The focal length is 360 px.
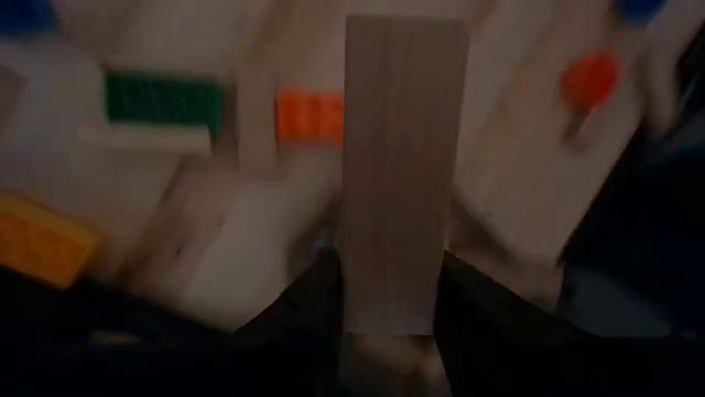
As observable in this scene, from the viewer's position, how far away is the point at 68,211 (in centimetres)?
23.0

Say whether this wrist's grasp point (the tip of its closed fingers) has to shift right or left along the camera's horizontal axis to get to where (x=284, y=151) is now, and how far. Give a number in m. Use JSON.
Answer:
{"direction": "left", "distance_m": 0.061}

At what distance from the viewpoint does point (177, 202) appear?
24.7cm

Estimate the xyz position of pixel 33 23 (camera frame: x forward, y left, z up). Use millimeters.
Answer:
(197, 179, 99)

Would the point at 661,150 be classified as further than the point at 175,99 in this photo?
Yes

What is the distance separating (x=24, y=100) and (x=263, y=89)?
141mm

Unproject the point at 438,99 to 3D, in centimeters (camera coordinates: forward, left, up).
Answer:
(7.8, -1.8, 2.2)

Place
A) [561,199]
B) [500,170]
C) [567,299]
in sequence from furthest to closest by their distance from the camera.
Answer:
1. [567,299]
2. [561,199]
3. [500,170]

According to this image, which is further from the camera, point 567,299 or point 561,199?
point 567,299

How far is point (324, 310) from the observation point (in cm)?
6.8

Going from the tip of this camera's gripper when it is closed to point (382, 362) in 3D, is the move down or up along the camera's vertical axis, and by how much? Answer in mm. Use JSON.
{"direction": "down", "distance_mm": 115}

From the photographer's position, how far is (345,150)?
8.2cm

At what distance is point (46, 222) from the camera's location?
21.7 cm

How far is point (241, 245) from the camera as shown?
26.6cm

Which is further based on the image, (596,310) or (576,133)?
(596,310)

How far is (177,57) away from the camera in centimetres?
22.9

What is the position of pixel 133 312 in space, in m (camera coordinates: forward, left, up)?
(0.247, 0.155, -0.078)

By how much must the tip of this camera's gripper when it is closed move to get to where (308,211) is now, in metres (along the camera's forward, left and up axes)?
(0.165, 0.045, 0.012)

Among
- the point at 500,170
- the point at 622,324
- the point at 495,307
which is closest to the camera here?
the point at 495,307

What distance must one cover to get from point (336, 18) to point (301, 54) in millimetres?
36

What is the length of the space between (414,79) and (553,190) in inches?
12.28

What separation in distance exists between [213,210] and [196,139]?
5.6 cm

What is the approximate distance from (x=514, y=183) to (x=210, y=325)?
0.283 m

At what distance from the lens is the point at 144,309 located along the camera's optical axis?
0.822 feet

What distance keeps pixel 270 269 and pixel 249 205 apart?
53mm

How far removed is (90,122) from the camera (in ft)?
0.733

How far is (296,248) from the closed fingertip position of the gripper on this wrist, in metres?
0.178
